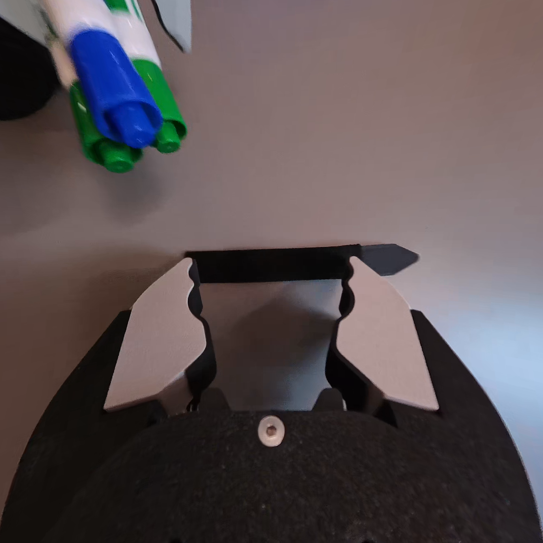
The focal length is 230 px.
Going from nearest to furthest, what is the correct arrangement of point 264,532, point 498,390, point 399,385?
point 264,532 → point 399,385 → point 498,390

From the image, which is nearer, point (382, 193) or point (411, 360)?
point (411, 360)

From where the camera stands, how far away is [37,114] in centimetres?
16.4

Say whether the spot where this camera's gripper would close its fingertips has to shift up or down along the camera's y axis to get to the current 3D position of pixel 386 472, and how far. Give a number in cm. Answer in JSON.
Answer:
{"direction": "down", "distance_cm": 4.7}

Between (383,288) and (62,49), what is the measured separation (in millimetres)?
144

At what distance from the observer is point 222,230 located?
154mm

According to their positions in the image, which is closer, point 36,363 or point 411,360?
point 411,360

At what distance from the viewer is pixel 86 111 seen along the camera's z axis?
7.4 centimetres

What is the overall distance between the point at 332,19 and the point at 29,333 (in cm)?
30.4

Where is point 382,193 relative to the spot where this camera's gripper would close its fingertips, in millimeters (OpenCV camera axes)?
(76, -44, 10)

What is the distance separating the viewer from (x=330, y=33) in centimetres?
16.7

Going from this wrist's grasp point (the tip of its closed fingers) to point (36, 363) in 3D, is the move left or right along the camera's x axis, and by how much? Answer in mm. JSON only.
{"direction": "left", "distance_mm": 152}

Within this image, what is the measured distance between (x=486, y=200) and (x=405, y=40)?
12.9 centimetres

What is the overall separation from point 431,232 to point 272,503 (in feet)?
0.550

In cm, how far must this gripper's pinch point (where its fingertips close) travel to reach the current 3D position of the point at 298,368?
7.2

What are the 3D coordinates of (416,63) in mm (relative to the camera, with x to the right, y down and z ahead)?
(104, -149, 163)

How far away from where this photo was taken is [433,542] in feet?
0.120

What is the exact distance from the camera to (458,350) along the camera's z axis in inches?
5.67

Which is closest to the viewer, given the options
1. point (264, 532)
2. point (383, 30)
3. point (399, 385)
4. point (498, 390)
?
point (264, 532)

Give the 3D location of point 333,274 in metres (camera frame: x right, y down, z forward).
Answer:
(0.040, 0.002, 0.148)

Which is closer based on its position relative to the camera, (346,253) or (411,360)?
(411,360)

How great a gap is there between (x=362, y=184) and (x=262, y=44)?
128 millimetres

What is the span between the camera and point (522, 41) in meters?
0.163

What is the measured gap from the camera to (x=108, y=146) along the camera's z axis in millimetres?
77

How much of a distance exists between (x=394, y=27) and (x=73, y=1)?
20.6 cm

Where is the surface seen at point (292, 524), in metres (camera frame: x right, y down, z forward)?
(0.004, 0.042, 0.038)

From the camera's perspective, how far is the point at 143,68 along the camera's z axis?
0.258 ft
